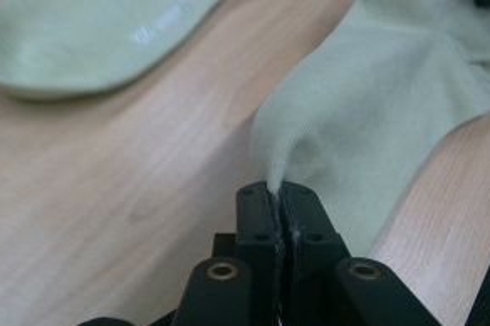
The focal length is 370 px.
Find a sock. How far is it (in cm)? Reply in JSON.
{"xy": [411, 68], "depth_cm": 17.4}
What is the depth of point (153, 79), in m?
0.172
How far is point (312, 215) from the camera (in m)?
0.092
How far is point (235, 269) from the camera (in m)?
0.075
